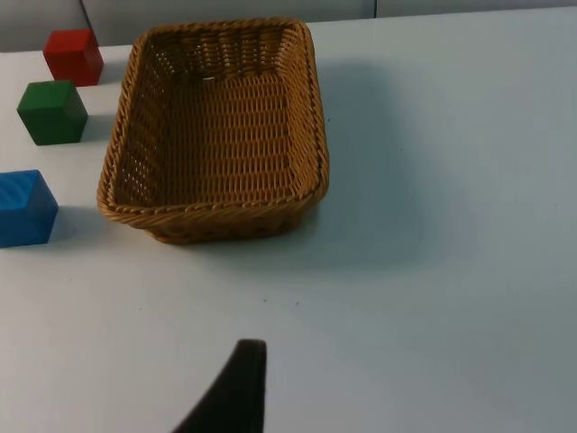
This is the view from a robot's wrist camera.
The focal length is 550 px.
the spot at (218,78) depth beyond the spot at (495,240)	18 cm
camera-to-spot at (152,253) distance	51 cm
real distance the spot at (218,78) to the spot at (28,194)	28 cm
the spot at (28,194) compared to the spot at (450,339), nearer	the spot at (450,339)
